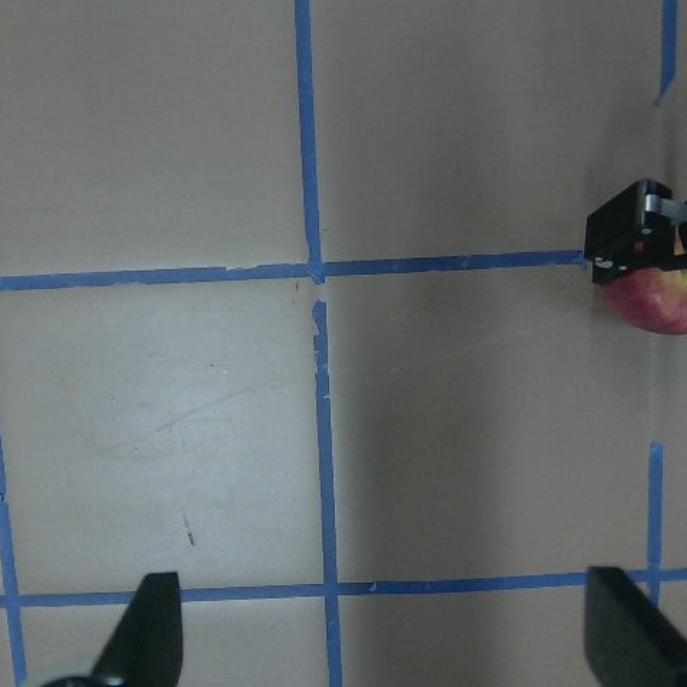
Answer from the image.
hand lateral shift for the apple - right: 19.6 cm
approach-axis distance from the jaw tips to the apple - 24.7 cm
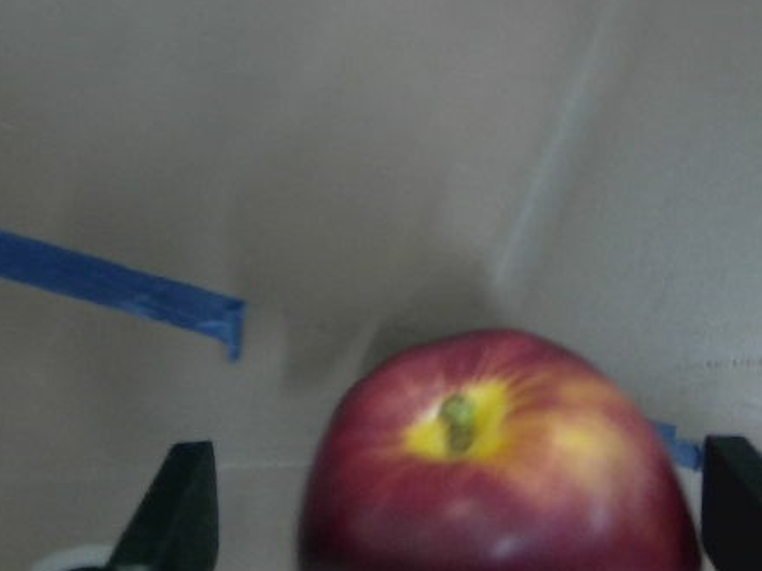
hand lateral shift for the apple - right: 0.3 cm
